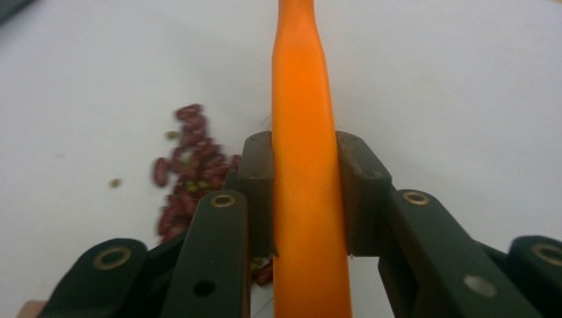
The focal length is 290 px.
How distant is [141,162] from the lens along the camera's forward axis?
0.533 feet

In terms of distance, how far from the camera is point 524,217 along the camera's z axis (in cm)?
16.1

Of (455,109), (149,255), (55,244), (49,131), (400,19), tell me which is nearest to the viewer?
(149,255)

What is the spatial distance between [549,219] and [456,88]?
9.5 centimetres

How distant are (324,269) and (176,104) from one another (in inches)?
5.62

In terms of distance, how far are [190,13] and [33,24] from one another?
0.11m

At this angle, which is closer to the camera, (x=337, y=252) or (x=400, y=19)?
(x=337, y=252)

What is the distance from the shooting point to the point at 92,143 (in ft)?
0.54

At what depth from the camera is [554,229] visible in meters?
0.16

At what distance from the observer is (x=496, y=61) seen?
0.21m

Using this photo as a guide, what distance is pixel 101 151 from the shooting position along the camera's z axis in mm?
164

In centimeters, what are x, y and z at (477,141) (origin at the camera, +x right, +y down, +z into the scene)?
(12.5, -1.2, 18.0)

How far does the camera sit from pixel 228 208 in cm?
7.0

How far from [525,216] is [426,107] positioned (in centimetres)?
8.3

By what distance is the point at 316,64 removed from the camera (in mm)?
94

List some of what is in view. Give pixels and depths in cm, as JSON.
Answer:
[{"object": "handle", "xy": [301, 133], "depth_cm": 8.6}]

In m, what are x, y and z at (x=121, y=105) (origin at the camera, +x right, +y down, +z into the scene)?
(-0.098, -0.034, 0.177)

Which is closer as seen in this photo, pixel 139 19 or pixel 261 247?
pixel 261 247
